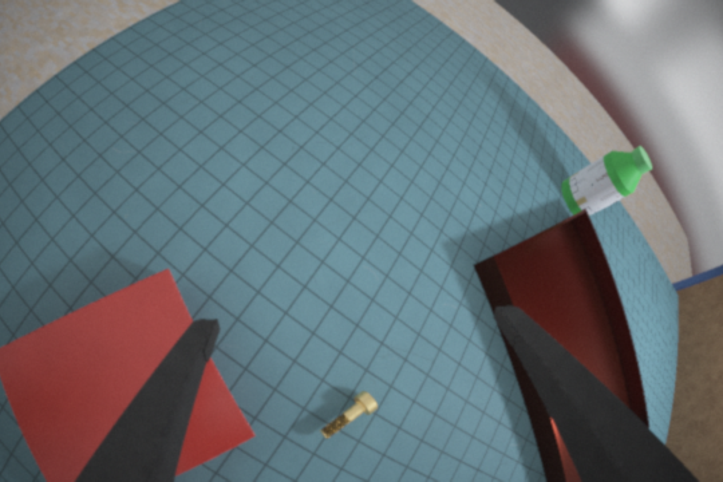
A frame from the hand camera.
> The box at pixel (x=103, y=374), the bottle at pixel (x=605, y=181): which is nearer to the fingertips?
The box is nearer.
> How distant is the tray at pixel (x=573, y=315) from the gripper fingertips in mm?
Approximately 321 mm.
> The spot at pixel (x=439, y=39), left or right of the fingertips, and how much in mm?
Best guess: 148 mm right.
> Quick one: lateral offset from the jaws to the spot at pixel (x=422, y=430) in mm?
Roughly 54 mm right for the spot at pixel (x=422, y=430).
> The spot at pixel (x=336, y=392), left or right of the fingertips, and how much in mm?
Roughly 5 mm left for the spot at pixel (x=336, y=392).
